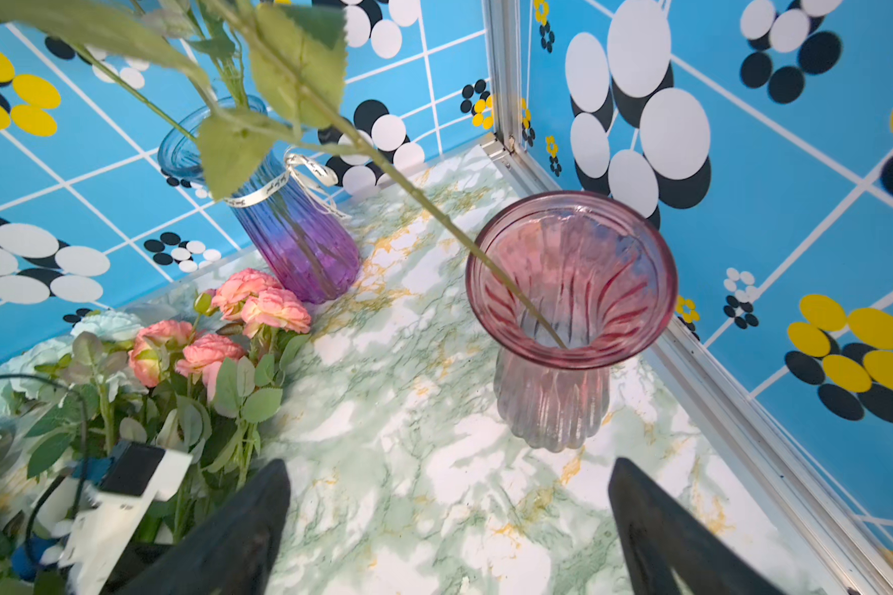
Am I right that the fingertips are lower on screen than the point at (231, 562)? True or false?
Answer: False.
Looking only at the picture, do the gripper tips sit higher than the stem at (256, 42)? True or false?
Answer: False.
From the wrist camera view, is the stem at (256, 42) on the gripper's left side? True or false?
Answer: True
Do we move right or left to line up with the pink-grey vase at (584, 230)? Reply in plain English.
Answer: Relative to my fingers, the pink-grey vase at (584, 230) is on my right.
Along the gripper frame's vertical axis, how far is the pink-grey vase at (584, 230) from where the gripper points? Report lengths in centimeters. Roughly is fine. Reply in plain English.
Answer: The TCP, moving up or down in gripper coordinates to center on the pink-grey vase at (584, 230), needs to go 3cm up.
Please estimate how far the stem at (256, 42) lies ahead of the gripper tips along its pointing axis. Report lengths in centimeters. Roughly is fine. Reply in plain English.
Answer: Projected onto the approach axis, the distance from the fingertips to the stem at (256, 42) comes to 5cm.
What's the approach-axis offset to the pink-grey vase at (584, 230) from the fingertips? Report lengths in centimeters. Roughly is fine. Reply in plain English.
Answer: Projected onto the approach axis, the distance from the fingertips to the pink-grey vase at (584, 230) comes to 12cm.
